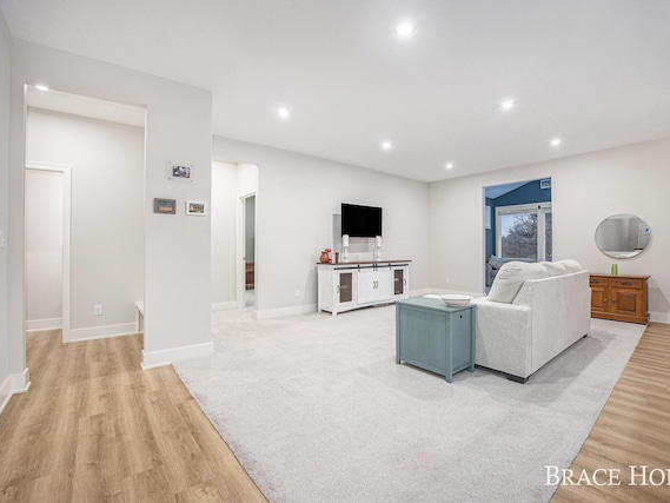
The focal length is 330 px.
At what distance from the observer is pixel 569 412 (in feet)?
7.01

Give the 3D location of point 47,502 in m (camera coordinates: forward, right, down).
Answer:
(1.52, -1.25, 1.10)

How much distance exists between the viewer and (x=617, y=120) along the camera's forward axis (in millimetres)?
4014

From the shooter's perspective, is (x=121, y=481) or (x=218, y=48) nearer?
(x=121, y=481)

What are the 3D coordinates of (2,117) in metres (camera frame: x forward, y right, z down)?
(2.50, -2.37, -0.96)

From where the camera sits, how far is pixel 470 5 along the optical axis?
2.15 m

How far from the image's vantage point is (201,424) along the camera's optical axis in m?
2.15

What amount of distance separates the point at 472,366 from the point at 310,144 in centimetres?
393

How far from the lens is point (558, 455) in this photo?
1.70 meters

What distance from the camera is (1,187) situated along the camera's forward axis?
2485 millimetres

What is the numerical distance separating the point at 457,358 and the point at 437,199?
19.0 feet

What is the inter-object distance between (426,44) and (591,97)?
2.16 meters

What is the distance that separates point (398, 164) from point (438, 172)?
1138 millimetres

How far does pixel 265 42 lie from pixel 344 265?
3.51 metres

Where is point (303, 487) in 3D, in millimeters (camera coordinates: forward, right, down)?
(1541, -143, 1087)

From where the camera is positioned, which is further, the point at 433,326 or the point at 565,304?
the point at 565,304

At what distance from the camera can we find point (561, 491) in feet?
4.76

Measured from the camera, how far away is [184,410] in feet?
7.69

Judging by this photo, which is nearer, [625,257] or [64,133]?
[64,133]

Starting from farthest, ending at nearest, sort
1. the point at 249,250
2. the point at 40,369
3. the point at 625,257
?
the point at 249,250, the point at 625,257, the point at 40,369

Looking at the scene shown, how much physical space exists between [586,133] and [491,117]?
1674mm

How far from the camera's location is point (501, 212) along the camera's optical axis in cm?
917

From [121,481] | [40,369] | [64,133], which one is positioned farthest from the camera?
[64,133]
